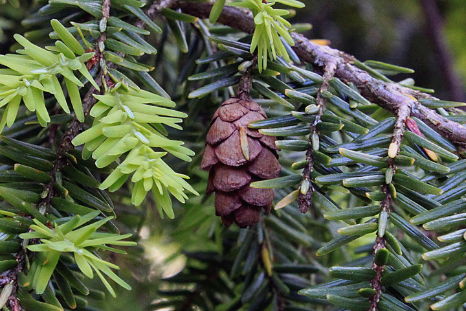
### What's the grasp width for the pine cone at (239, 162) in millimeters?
15 mm

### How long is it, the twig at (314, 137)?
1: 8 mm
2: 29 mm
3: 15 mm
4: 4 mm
2

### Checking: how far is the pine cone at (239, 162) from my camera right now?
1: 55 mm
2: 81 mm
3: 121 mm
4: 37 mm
3

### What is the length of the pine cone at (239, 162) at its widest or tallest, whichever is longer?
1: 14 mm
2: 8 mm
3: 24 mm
3

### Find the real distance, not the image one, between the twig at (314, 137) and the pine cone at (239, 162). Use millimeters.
15 mm

